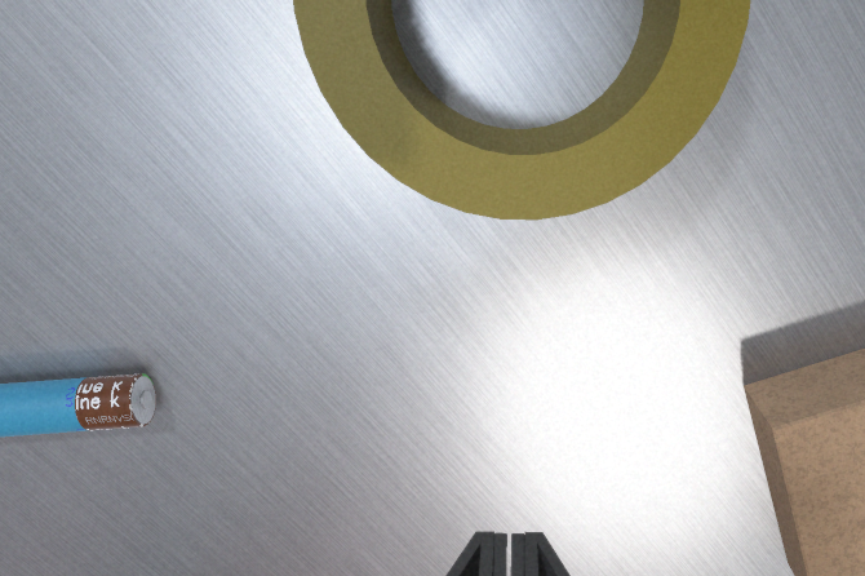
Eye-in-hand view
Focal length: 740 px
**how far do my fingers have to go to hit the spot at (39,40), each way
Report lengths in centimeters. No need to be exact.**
14 cm left, 9 cm up and 13 cm forward

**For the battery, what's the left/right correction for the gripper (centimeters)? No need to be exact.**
15 cm left

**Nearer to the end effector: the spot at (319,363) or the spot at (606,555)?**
the spot at (319,363)

